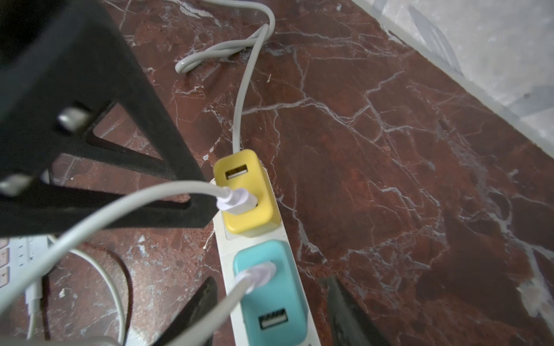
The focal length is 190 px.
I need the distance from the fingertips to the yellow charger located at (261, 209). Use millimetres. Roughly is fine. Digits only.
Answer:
35
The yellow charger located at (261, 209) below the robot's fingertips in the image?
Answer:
no
